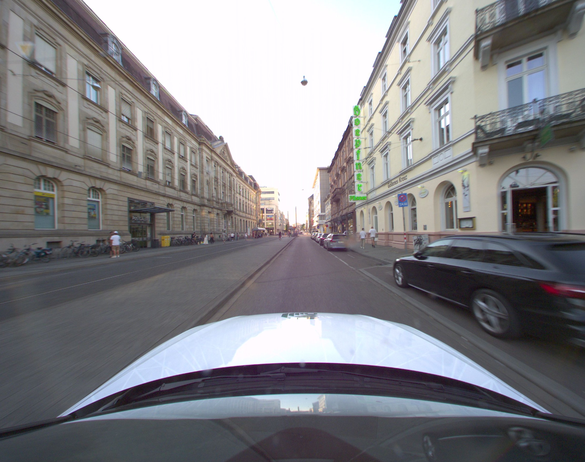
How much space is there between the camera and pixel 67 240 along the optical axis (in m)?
15.5

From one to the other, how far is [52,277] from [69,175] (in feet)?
39.2

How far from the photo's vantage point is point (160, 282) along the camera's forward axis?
6109 millimetres

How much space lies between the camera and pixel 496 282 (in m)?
2.99

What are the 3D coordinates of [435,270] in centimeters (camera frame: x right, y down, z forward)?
(272, 78, 429)

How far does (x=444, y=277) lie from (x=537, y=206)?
949cm

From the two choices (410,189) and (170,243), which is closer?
(410,189)

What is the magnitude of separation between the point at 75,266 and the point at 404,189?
19283mm

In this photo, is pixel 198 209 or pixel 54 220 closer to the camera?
pixel 54 220

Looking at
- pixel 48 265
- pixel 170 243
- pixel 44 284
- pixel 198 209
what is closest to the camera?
pixel 44 284

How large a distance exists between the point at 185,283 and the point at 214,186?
39.2 m

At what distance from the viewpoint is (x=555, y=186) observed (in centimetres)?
797

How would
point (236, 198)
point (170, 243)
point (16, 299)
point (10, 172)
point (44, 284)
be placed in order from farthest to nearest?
point (236, 198) → point (170, 243) → point (10, 172) → point (44, 284) → point (16, 299)

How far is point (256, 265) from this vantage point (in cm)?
939

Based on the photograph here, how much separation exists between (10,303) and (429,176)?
53.7 ft

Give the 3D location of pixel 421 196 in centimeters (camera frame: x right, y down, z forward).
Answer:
(748, -199, 1316)

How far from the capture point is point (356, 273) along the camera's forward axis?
26.6 ft

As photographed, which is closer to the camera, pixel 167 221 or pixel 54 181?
pixel 54 181

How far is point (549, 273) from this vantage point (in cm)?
252

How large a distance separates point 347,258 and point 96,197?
70.1 feet

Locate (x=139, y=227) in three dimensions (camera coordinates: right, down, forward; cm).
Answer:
(-1896, -23, 2634)

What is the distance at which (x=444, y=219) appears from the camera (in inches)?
466

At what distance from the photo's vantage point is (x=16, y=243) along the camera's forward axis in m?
12.7
